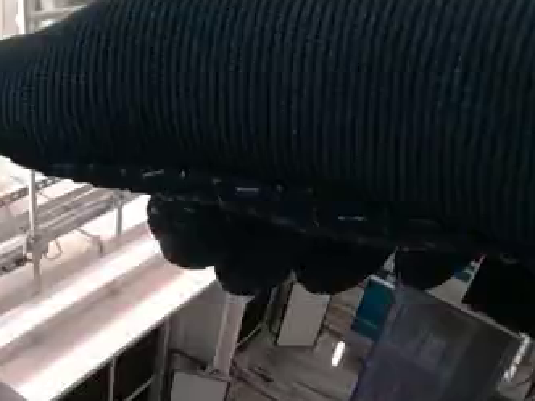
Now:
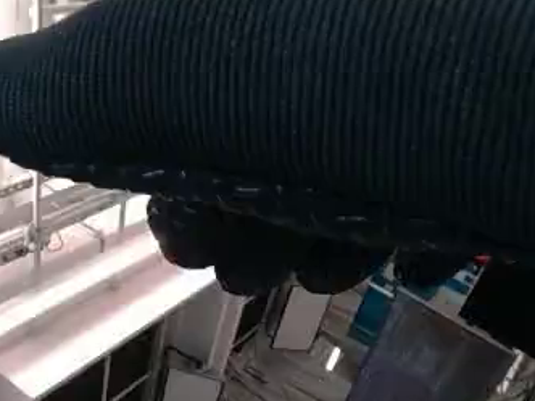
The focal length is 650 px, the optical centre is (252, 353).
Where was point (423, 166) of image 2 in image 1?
on the gripper
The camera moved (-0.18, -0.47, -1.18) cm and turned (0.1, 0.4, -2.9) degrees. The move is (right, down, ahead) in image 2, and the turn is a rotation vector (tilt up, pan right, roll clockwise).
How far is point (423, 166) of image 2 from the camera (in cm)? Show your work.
Same point in image 1: it moves with the camera, so can't triangulate
Depth by eye ≈ 6.3 cm
